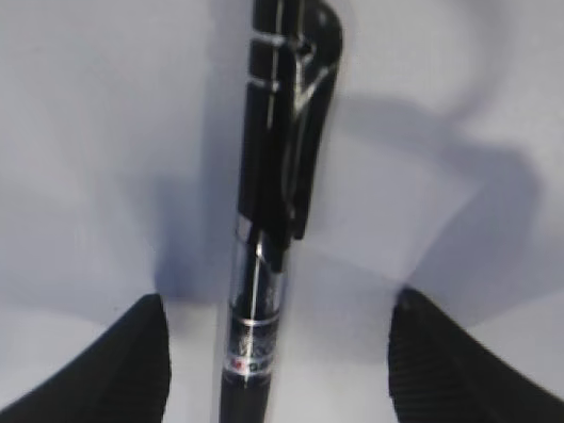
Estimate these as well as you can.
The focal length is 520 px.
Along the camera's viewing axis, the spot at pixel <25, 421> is 72 mm out.
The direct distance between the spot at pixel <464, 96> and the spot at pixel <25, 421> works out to 88 mm.
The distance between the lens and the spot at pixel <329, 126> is 102 mm.
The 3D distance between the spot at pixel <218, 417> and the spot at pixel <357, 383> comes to 39 mm.
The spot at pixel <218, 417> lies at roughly 141 mm from the camera.
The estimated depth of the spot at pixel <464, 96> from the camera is 97 mm.
